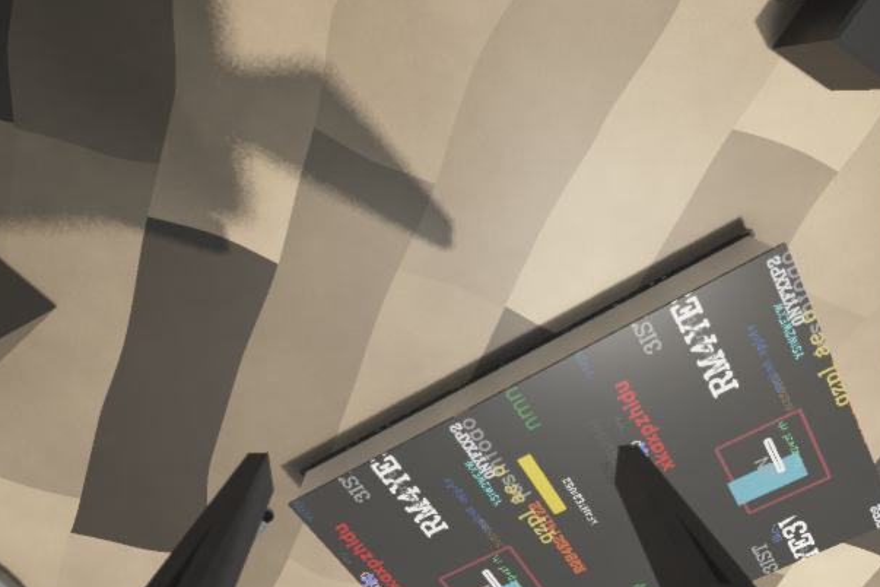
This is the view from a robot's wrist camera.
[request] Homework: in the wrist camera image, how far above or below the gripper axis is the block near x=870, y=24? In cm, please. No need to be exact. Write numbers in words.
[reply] eight centimetres up
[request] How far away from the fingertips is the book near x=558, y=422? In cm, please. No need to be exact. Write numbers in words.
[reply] nine centimetres
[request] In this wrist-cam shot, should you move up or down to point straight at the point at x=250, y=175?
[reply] up
